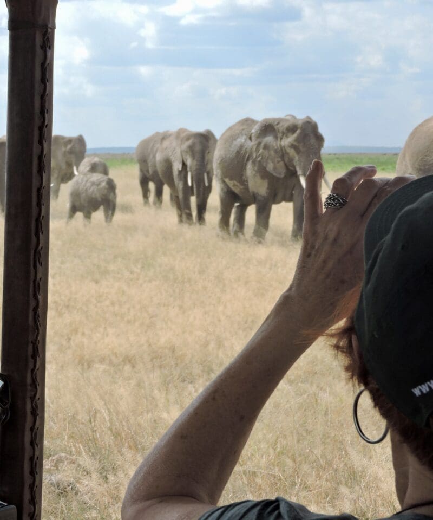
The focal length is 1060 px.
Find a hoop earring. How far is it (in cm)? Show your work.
Location: (359, 427)
Edge pixels: (355, 397), (375, 443)
Size in pixels = √((375 − 355)² + (443 − 397)²) = 50 px
True size ≈ 4.2 cm
Distance from the camera = focal length × true size ÷ size in pixels = 1060 × 4.2 ÷ 50 = 89.0 cm
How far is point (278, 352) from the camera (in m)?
0.909
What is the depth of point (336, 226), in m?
0.948
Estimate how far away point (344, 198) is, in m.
0.955
